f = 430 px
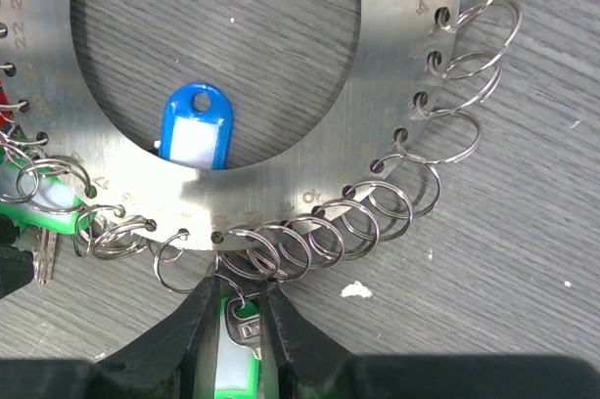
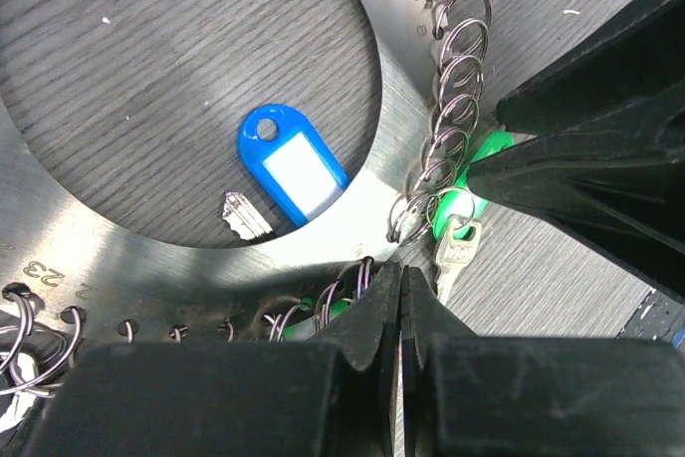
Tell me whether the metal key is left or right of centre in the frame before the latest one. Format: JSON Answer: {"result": "left"}
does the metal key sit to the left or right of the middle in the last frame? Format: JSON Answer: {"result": "right"}
